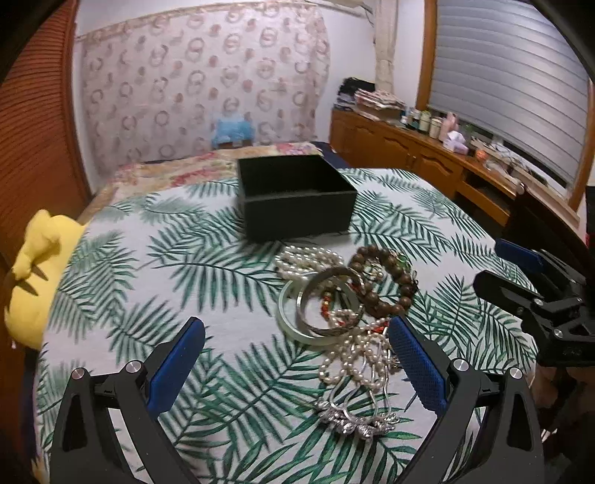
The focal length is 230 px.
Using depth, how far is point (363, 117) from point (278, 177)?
Point (363, 117) and point (278, 177) sit about 175.5 centimeters from each other.
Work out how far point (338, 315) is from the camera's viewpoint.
The distance between the lens and point (338, 315) is 19.0 centimeters.
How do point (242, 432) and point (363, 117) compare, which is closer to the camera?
Comparing point (242, 432) with point (363, 117), the nearer to the camera is point (242, 432).
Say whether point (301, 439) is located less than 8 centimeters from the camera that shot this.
No.
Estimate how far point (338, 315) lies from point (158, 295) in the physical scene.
The straight-line distance between point (158, 295) and point (338, 315) is 17.1 centimeters.
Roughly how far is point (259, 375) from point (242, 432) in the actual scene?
Point (242, 432) lies at a distance from point (259, 375) of about 4.6 centimeters.
